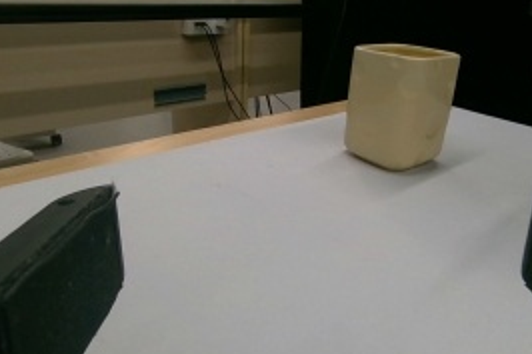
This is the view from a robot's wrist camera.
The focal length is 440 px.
Could a parallel gripper set to 40 mm close around the cup?
Options: Yes | No
-> No
Identify the one closer to the camera: the cup or the wooden desk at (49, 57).
Options: the wooden desk | the cup
-> the cup
